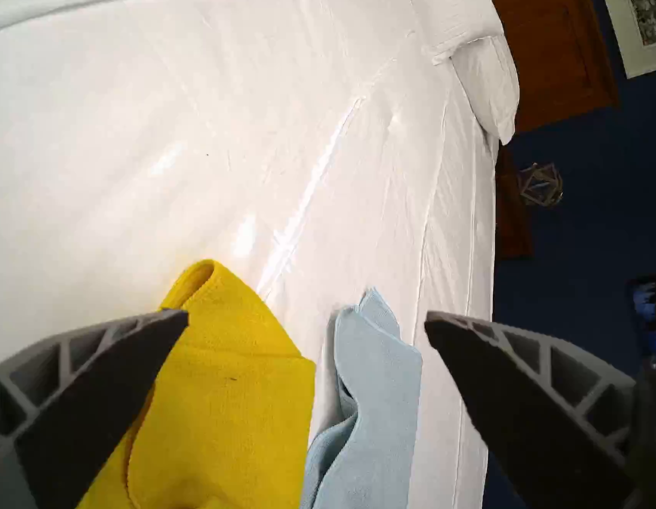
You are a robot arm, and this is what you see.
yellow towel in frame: true
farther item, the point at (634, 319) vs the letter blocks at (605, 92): letter blocks not visible
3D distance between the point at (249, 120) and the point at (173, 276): 149 millimetres
